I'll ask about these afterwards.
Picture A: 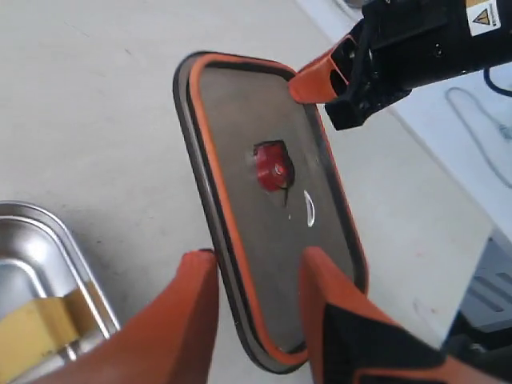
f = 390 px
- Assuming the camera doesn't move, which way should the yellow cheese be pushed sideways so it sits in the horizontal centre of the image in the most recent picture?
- Right.
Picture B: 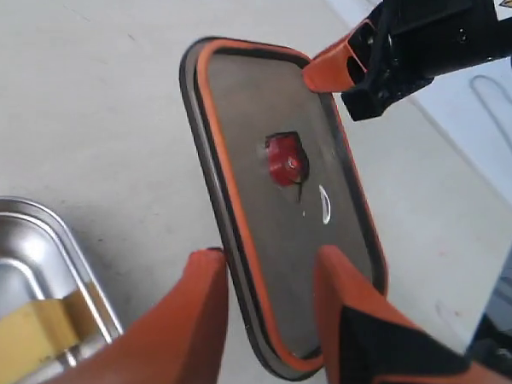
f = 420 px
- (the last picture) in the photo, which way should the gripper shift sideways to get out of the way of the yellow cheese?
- Right.
